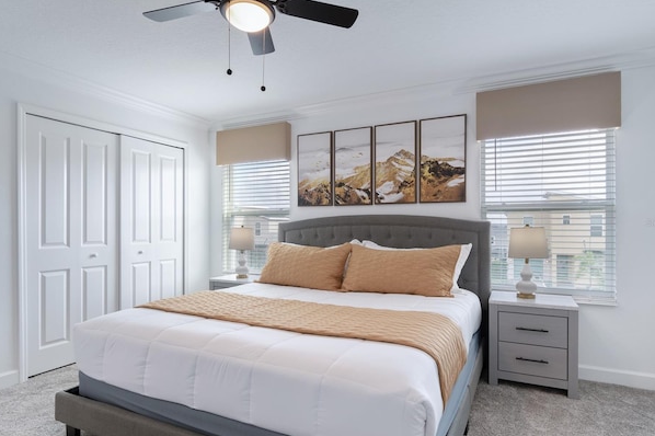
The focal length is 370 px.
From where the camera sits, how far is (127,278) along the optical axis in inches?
149

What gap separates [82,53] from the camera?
283cm

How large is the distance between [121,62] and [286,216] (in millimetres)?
2111

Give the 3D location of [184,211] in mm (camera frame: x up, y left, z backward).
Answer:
(71, 1689, -4429)

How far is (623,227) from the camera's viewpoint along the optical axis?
2.80 m

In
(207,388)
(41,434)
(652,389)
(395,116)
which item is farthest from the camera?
(395,116)

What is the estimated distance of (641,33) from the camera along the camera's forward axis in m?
2.46

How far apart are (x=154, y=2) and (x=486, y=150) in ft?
9.00

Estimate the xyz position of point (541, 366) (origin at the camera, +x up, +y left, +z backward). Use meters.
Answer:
(-1.06, -1.53, -2.61)

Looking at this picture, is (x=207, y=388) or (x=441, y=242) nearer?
(x=207, y=388)

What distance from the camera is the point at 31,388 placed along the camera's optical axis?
280cm

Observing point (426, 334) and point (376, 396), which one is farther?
point (426, 334)

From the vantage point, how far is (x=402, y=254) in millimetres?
2932

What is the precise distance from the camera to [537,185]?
122 inches

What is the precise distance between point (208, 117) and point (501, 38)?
330 centimetres

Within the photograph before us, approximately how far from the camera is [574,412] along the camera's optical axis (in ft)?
7.67

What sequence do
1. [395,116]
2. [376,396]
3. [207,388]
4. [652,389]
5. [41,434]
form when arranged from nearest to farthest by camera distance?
[376,396]
[207,388]
[41,434]
[652,389]
[395,116]

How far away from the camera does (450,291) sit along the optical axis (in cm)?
276

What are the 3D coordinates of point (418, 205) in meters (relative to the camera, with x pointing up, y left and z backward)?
(0.12, -0.88, -3.53)

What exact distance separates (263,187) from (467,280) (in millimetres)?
2526

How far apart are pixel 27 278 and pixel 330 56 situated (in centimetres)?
297

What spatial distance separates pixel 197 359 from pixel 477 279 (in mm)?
2337

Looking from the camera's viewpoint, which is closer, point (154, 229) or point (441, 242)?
point (441, 242)
